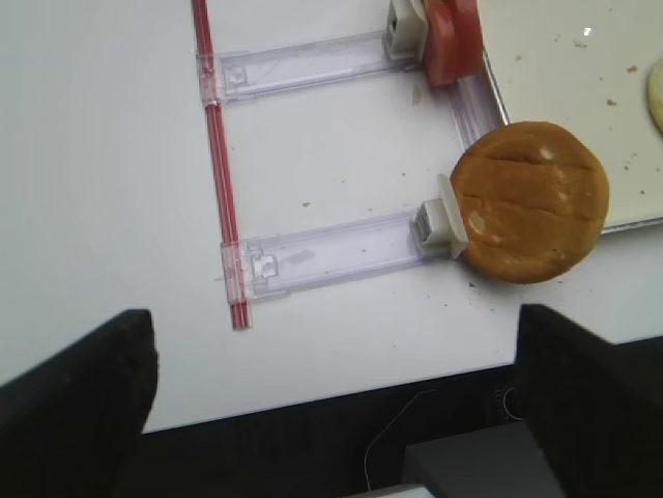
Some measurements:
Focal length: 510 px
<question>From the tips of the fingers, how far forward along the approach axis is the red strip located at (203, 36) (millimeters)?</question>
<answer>Around 291mm.</answer>
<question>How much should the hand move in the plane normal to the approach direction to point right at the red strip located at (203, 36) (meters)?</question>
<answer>0.091m left and 0.062m up.</answer>
